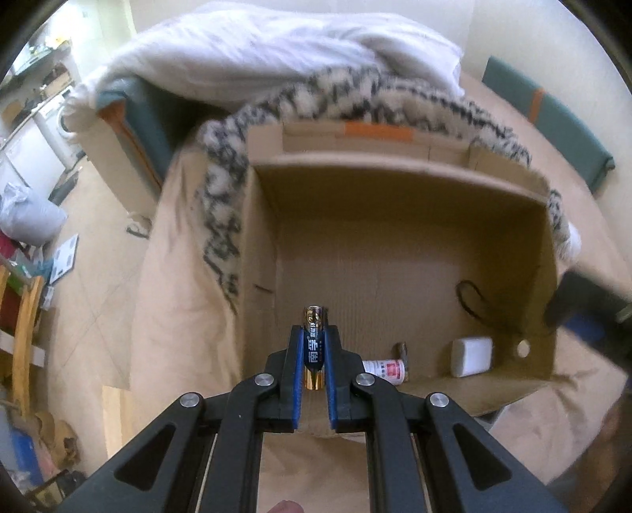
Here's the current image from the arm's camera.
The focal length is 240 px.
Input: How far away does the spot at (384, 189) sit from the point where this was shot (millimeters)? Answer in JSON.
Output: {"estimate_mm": 197}
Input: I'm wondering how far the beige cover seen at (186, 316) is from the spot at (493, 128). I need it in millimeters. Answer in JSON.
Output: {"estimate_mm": 607}
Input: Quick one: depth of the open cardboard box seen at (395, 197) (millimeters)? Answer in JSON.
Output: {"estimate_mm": 213}
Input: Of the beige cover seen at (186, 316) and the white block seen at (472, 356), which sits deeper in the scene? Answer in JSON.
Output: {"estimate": "beige cover"}
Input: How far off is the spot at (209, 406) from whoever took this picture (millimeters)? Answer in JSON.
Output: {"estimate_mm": 66}
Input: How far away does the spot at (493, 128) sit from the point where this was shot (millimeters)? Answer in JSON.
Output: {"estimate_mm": 321}
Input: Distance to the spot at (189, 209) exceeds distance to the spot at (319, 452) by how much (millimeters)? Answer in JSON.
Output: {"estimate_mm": 147}
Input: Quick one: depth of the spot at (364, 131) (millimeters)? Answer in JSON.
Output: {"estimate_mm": 313}
